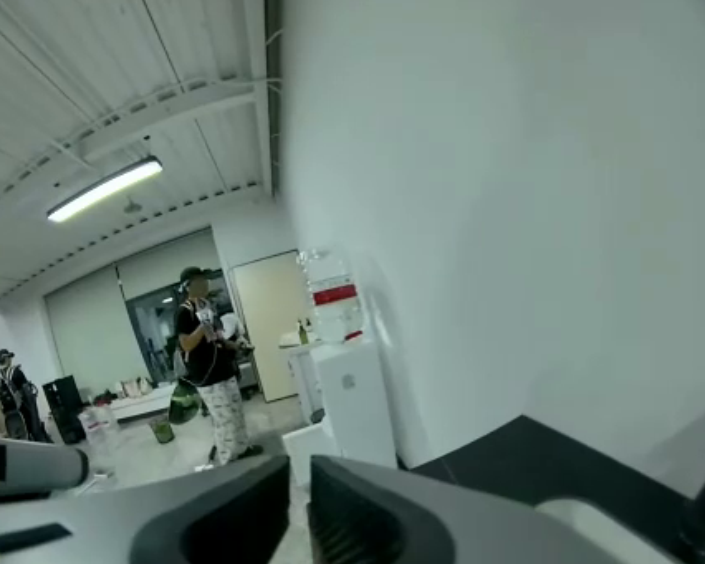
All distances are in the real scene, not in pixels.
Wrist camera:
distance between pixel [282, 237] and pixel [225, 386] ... 2.25 m.
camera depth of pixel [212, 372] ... 1.43 m.
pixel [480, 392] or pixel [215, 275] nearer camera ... Pixel [480, 392].
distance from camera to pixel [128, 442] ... 1.79 m.
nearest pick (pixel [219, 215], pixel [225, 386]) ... Pixel [225, 386].
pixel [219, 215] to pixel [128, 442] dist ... 3.22 m.
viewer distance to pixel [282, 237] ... 3.28 m.
